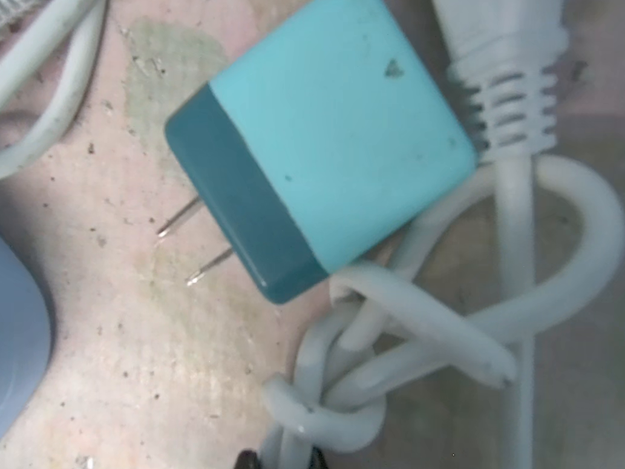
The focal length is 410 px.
Edge to edge, the teal plug at (320, 140) spans 44 mm.
The range from the camera to the teal plug at (320, 140) is 71 mm.
